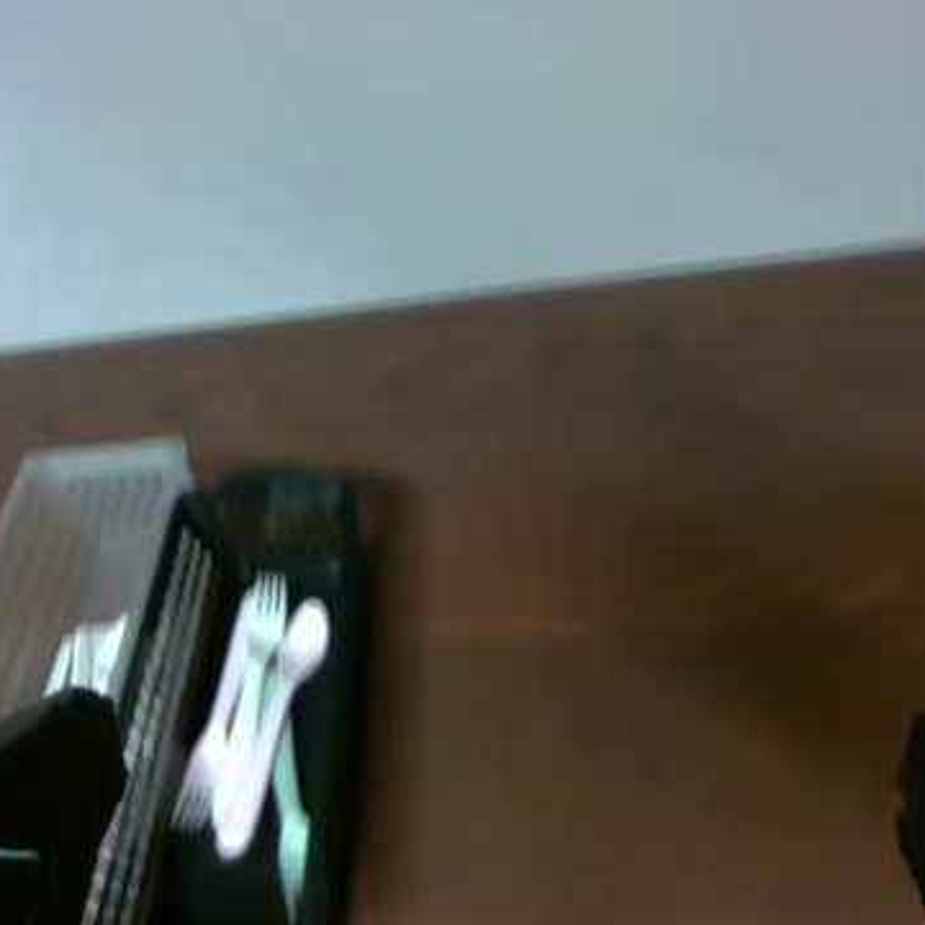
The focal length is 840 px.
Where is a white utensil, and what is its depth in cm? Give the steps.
Pixel: (301, 651)
Opposite edges: (221, 854), (319, 608)
Span in the image = √((319 − 221)² + (854 − 608)²) = 265 px
Actual span ≈ 15.6 cm
Distance from the camera = focal length × actual span / span in the image = 840 × 15.6 / 265 = 49.4 cm
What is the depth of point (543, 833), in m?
0.469
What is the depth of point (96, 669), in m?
0.572
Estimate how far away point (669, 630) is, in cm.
53.6
